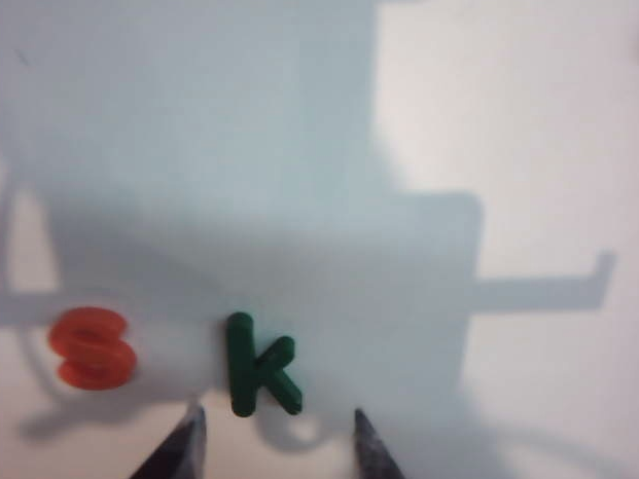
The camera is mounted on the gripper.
### In the actual world, point [464, 407] is how far from point [470, 17]?
0.111 m

### Does point [464, 407] appear closer to the camera than point [279, 174] in this picture? (yes/no)
no

### Is point [470, 17] at a shallower depth than point [23, 290]? (yes/no)
yes

### What's the z-distance of point [279, 356] from the camera?
0.132 m

### I want to know how far point [137, 393] is from the camera.
0.139 m

